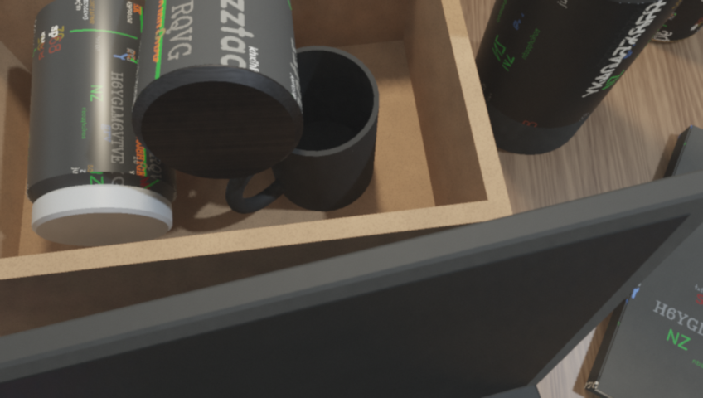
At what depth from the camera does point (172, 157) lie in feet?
0.805

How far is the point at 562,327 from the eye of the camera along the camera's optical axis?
0.705 feet

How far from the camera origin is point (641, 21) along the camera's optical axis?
25.4 centimetres

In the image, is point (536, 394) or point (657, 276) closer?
point (536, 394)

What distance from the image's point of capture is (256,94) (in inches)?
8.64

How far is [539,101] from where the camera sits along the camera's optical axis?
32.3cm

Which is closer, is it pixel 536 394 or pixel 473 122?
pixel 473 122

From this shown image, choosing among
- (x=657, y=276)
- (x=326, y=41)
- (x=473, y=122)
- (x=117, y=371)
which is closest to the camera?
(x=117, y=371)

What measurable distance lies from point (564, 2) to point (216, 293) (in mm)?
216

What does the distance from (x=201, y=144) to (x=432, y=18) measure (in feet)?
0.515

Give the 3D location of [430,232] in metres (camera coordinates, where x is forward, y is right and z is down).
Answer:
(0.247, 0.036, 0.015)

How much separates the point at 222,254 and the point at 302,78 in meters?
0.141

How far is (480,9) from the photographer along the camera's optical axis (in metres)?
0.434

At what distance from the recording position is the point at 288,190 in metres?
0.351

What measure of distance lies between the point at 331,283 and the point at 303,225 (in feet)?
0.368

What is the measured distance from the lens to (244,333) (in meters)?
0.140

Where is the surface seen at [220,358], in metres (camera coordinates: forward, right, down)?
(0.151, -0.037, 0.045)
